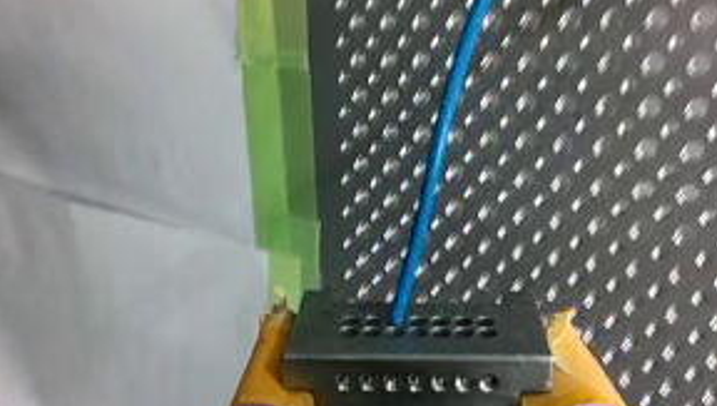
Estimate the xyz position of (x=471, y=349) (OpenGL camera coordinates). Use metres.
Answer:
(0.017, -0.022, -0.113)

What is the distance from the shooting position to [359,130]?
1.433 feet

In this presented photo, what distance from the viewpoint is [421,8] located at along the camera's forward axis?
39.9 centimetres

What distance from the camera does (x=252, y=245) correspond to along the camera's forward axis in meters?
0.499

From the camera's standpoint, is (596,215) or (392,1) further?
(392,1)

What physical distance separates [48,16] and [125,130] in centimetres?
10.4

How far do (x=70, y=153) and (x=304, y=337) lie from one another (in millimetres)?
522

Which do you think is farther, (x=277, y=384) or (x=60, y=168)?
(x=60, y=168)

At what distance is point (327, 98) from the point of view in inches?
17.44

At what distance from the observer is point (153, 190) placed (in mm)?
545

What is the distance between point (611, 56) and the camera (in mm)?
351

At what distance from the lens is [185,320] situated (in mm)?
561

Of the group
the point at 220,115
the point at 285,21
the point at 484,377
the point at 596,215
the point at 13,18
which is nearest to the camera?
the point at 484,377

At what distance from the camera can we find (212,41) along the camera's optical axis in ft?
1.584

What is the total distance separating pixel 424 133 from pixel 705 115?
0.474ft

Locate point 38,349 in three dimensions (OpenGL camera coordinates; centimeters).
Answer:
(-28.5, -13.2, -68.9)

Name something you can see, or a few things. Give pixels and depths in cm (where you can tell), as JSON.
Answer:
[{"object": "small metal connector", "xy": [419, 347], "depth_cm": 11.4}, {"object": "blue cable", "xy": [441, 140]}]

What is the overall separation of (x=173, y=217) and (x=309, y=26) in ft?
0.595
